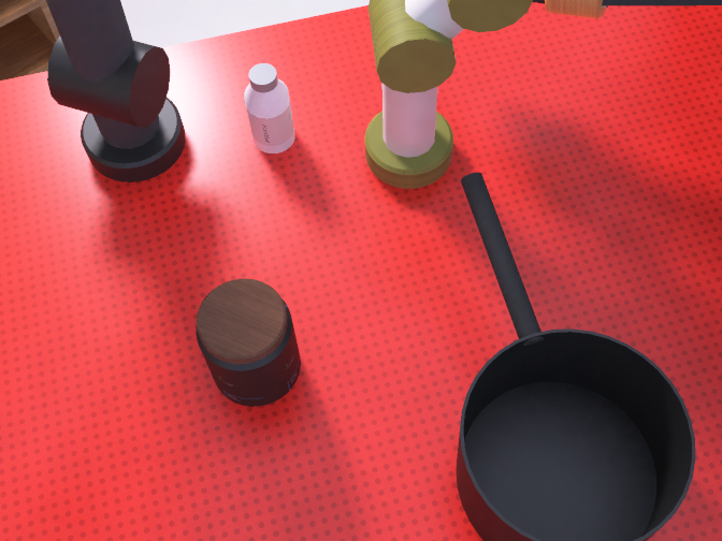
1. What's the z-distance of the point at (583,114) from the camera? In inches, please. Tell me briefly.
Relative to the camera, the point at (583,114) sits at a depth of 43.7 inches.
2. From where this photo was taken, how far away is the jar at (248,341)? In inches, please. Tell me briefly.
The jar at (248,341) appears at a camera distance of 33.5 inches.
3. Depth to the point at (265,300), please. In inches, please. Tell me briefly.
In this image, the depth of the point at (265,300) is roughly 34.3 inches.
